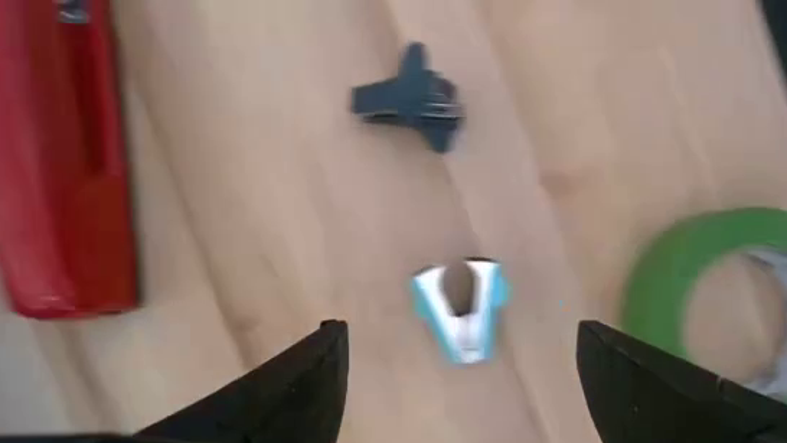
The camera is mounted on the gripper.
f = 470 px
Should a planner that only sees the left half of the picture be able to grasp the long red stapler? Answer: yes
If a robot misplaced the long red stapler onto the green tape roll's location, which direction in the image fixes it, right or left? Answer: left
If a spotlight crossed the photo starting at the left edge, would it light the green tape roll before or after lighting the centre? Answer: after
